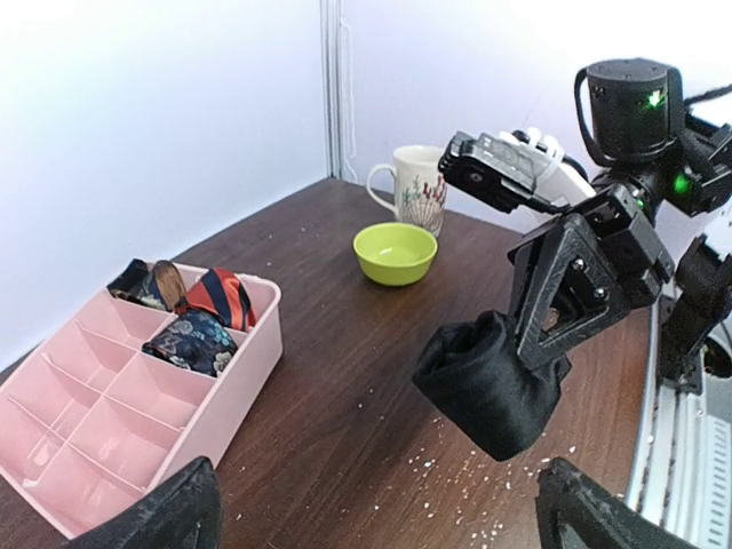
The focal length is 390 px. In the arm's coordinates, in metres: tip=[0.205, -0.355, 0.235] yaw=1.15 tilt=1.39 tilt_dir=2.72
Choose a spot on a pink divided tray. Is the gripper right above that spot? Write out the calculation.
Pink divided tray: at (103, 418)
Spot straight below the gripper: below the image
Gap right in the image ~ -0.253 m
Gap up in the image ~ 0.112 m
Image right, in the arm's axes = (cos(yaw), sin(yaw)) = (cos(1.15), sin(1.15)) = (0.408, 0.913)
Image up, in the arm's axes = (-sin(yaw), cos(yaw)) = (-0.913, 0.408)
Move = gap right * image right + gap up * image up = -0.253 * (0.408, 0.913) + 0.112 * (-0.913, 0.408) = (-0.205, -0.185) m
Target = tip + move = (0.205, -0.355) + (-0.205, -0.185) = (0.000, -0.540) m
Distance to move = sqrt((-0.205)**2 + (-0.185)**2) = 0.276 m
Lined up (within 0.02 m)? 0.276 >= 0.02, so no
